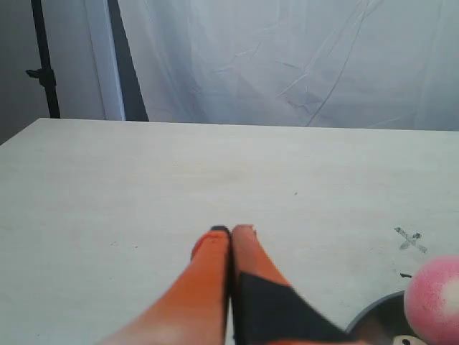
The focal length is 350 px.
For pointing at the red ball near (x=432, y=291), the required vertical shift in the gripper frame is down.
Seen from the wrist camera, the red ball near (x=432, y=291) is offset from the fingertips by 14.1 centimetres right.
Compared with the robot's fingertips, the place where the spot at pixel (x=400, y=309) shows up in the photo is lower.
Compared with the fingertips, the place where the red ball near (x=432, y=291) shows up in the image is lower.
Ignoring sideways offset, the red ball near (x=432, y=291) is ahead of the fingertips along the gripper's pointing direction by 10.0 centimetres.
